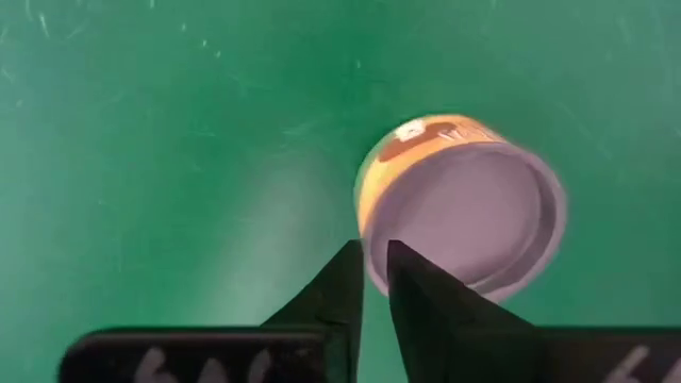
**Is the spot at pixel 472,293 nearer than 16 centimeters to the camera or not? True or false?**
true

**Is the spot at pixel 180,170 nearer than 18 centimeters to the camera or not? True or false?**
true

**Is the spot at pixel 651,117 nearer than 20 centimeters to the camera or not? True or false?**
true

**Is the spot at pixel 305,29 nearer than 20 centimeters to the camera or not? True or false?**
true

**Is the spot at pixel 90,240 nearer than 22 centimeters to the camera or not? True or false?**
true

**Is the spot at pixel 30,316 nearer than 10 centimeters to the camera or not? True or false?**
false

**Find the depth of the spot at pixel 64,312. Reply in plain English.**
The spot at pixel 64,312 sits 14.7 centimeters from the camera.

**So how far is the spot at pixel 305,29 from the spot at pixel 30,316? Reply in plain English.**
Going straight from the spot at pixel 305,29 to the spot at pixel 30,316 covers 16.6 centimeters.

